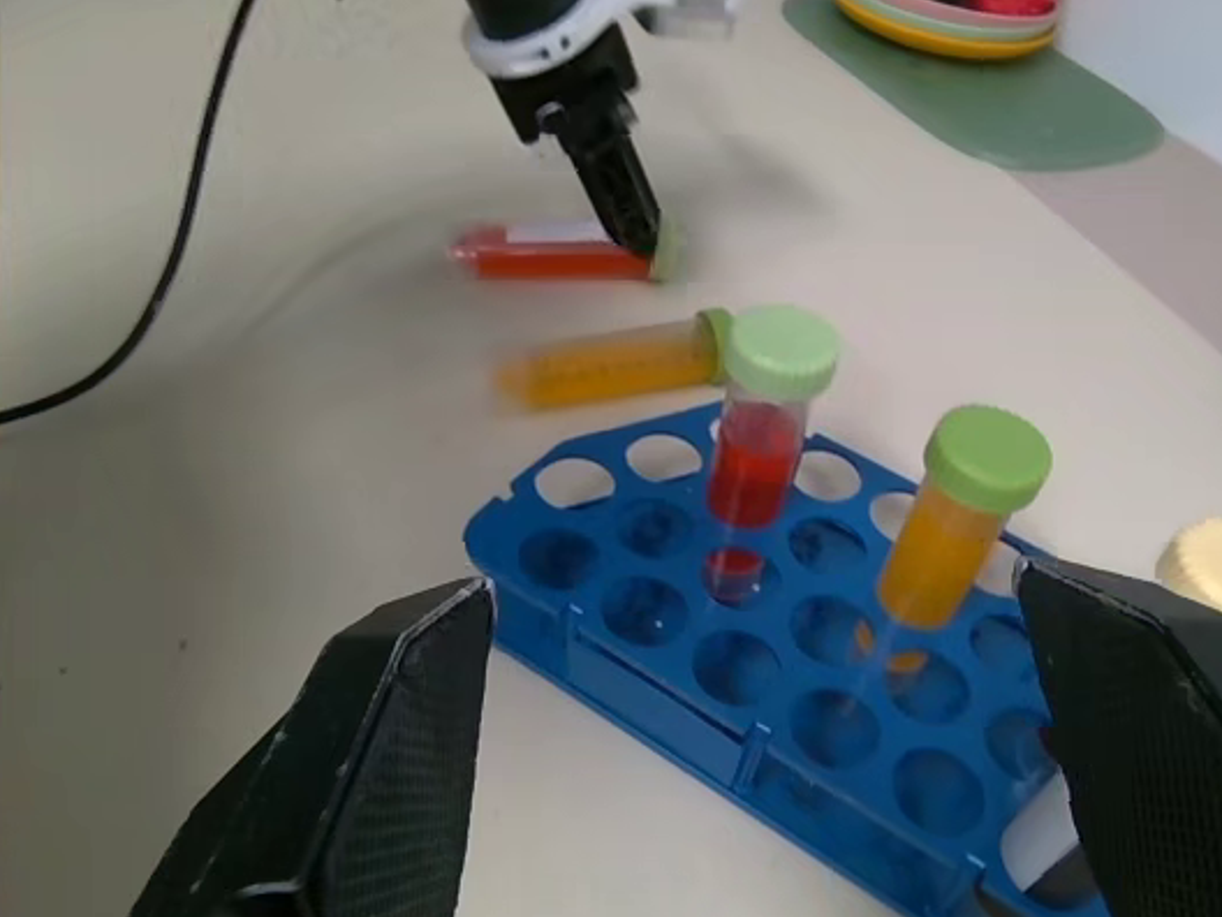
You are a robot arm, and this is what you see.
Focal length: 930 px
If one arm comes in from the left edge of the photo and another from the right, which arm is nearer to the pale yellow cap at (1220, 563), left or right?
Right.
Would nudging the camera leftward bring the blue rack at (896, 760) closer to the middle of the view?
No.
In which direction, left or right, would the pale yellow cap at (1220, 563) travel across the frame if it were taken away from the middle?
Right.
To turn away from the blue rack at (896, 760), should the wrist camera pan right or left?
Left.
